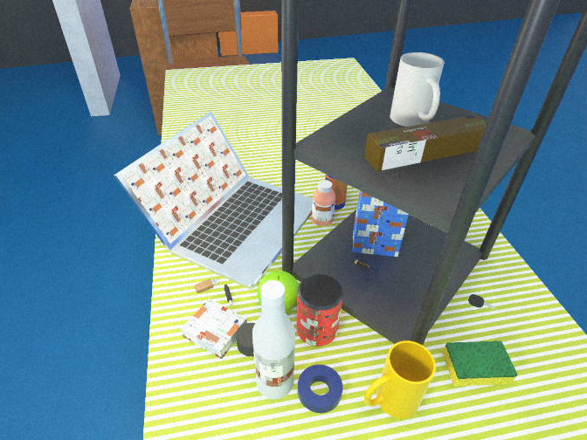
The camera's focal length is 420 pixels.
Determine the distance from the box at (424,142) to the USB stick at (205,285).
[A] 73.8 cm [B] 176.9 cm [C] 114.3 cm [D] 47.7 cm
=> D
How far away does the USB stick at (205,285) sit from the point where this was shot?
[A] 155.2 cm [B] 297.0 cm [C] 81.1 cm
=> C
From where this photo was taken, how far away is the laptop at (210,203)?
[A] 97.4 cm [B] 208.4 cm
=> A
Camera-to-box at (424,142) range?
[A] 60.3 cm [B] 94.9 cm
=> A
